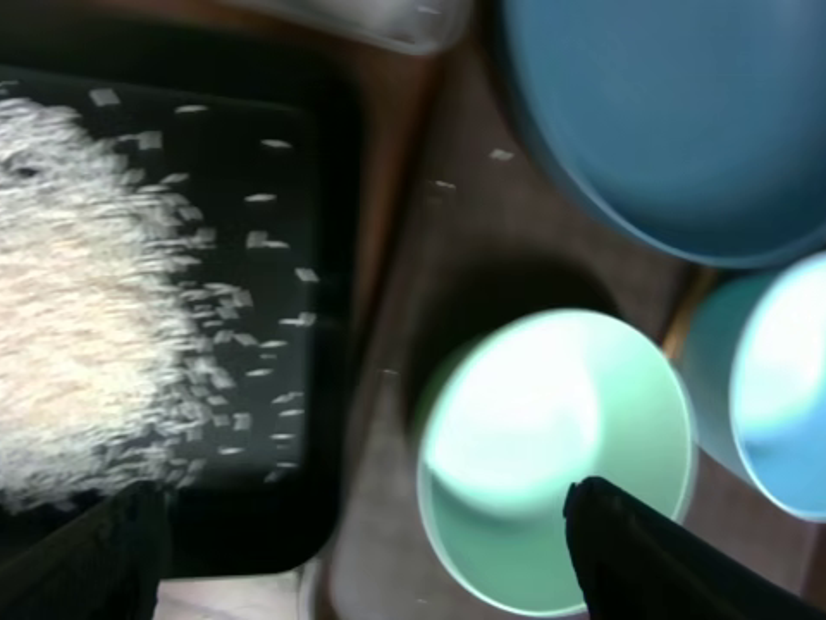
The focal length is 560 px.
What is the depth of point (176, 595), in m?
0.227
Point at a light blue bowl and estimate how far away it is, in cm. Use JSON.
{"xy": [797, 343], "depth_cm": 29.1}
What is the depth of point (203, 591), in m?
0.230
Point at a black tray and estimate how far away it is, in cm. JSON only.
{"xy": [253, 524], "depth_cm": 22.8}
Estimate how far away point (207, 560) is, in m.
0.206
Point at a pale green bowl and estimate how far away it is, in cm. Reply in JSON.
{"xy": [556, 402], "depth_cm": 26.3}
